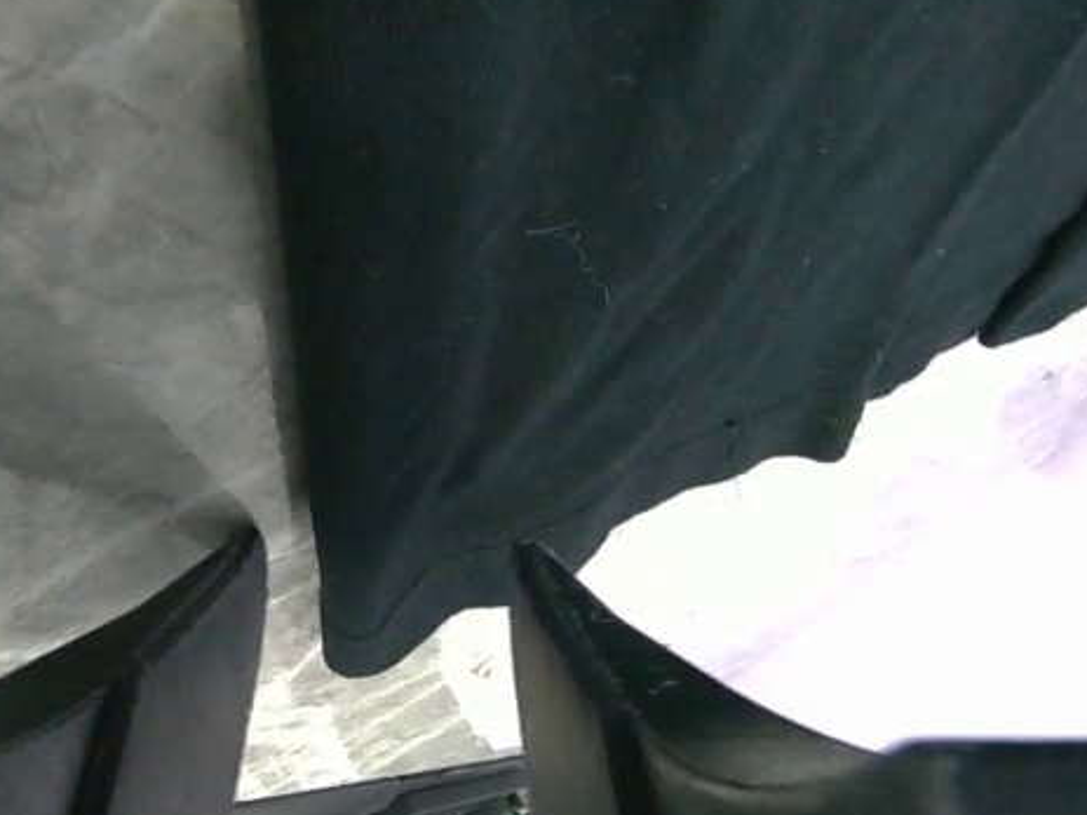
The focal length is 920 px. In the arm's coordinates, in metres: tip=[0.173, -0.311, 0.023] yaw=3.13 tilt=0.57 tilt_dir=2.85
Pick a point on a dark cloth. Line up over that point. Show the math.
Dark cloth: at (660, 160)
Going straight down, the gripper lands at: (371, 534)
Error right in the picture ≈ 0.046 m
Error up in the picture ≈ 0.056 m
Picture right, in the arm's axes = (cos(yaw), sin(yaw)) = (cos(3.13), sin(3.13)) = (-1.000, 0.012)
Picture up, in the arm's axes = (-sin(yaw), cos(yaw)) = (-0.012, -1.000)
Move = error right × picture right + error up × picture up = 0.046 × (-1.000, 0.012) + 0.056 × (-0.012, -1.000) = (-0.047, -0.055) m
Target = tip + move = (0.173, -0.311) + (-0.047, -0.055) = (0.126, -0.366) m
Distance to move = √((-0.047)² + (-0.055)²) = 0.072 m
Lined up to begin with (within 0.02 m)? 0.072 ≥ 0.02, so no
